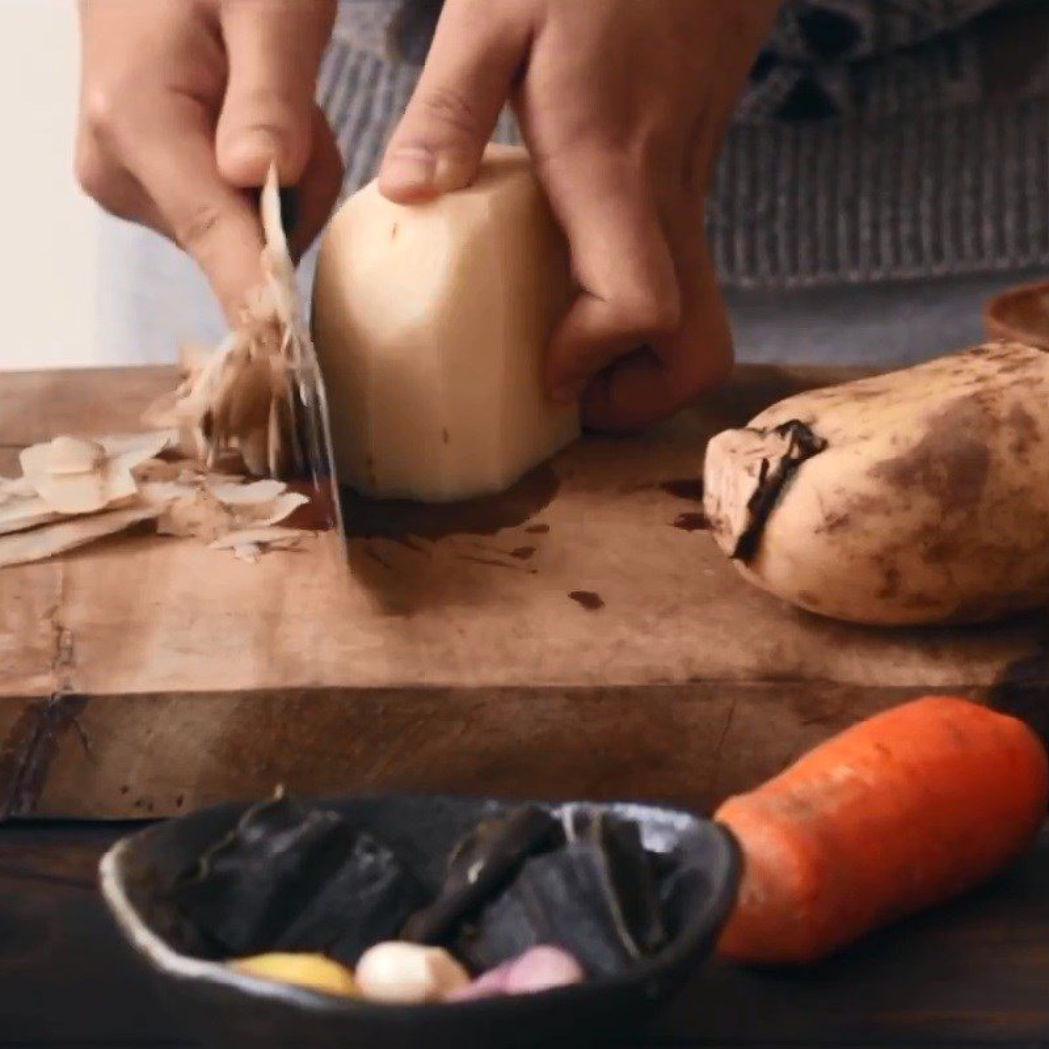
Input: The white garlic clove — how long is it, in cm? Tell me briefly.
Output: Best guess, 2.5 cm.
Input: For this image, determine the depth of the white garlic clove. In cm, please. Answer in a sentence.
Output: It's roughly 65.0 cm from the lens.
